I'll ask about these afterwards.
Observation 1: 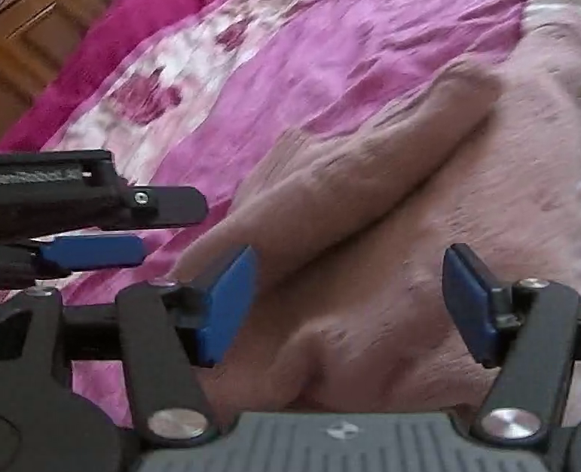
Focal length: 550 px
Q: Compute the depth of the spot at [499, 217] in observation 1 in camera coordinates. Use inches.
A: 7.4 in.
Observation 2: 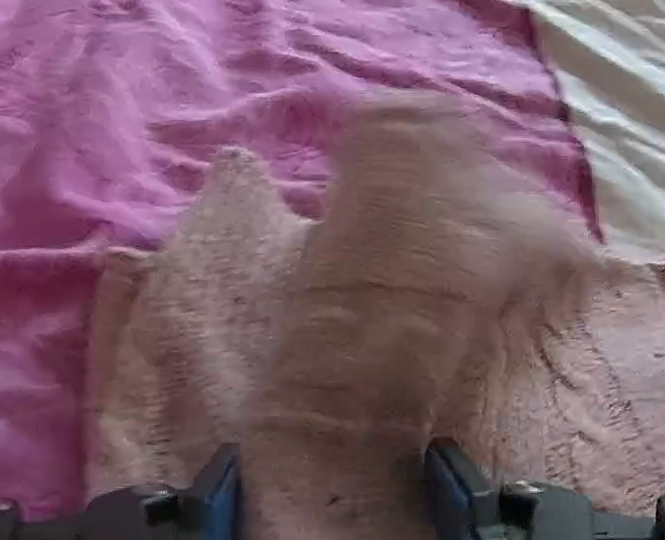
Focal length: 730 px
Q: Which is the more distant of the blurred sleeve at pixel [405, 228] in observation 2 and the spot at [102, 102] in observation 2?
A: The spot at [102, 102] in observation 2.
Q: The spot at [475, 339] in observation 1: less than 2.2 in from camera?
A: No.
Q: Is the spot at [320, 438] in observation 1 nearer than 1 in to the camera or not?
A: No.
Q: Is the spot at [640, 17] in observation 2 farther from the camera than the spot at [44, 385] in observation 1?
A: Yes.
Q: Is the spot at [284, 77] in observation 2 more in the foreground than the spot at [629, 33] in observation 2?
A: Yes.
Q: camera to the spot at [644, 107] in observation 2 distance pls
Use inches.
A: 17.0 in.
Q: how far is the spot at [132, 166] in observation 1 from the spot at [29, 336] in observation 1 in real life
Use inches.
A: 24.8 in.
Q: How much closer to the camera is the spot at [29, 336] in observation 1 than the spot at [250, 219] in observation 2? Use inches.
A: 5.6 in.
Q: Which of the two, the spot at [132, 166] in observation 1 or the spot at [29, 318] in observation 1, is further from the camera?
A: The spot at [132, 166] in observation 1.
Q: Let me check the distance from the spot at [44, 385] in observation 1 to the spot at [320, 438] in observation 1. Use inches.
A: 1.4 in.
